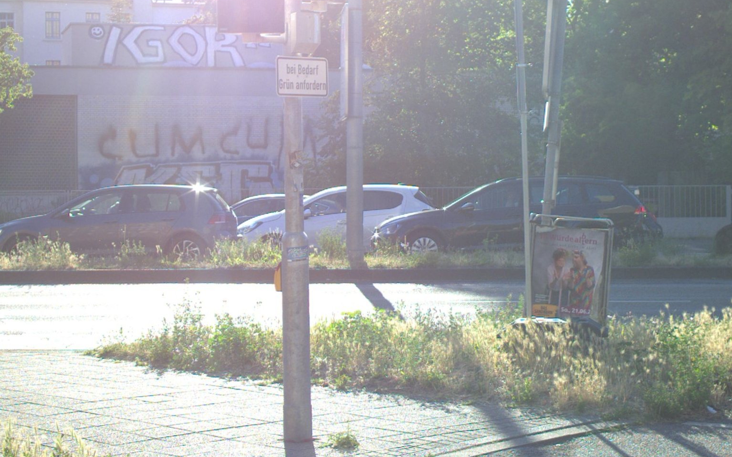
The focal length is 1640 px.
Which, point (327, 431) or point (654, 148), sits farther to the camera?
point (654, 148)

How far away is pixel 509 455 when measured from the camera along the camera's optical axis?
931 centimetres

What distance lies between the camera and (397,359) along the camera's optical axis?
1244cm

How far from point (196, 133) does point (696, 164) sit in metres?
15.2

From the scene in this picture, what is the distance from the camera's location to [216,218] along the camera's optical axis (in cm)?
2621

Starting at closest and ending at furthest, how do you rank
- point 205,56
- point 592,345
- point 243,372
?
point 592,345 → point 243,372 → point 205,56

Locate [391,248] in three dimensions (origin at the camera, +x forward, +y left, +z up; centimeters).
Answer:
(2479, -39, -30)

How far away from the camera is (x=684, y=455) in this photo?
30.9ft

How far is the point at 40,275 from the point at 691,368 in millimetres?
13143

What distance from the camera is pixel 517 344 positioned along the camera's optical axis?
12647 mm

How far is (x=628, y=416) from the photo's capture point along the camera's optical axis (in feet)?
35.0

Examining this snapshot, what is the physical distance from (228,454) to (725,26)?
138ft

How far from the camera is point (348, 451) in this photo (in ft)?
30.2

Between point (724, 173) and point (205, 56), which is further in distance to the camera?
point (205, 56)

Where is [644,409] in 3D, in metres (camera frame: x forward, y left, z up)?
(10.82, -1.84, -1.18)

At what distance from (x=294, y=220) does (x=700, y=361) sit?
1831 cm

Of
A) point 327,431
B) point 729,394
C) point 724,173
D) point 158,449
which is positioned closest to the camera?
point 158,449

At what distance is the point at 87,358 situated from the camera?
1438 centimetres

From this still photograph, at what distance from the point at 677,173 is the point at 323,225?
1781 centimetres

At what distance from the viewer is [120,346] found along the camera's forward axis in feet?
47.9

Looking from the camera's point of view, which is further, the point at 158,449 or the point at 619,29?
the point at 619,29

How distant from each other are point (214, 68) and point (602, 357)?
129 feet

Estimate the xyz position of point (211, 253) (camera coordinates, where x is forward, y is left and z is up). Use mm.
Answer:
(26018, 2456, -399)
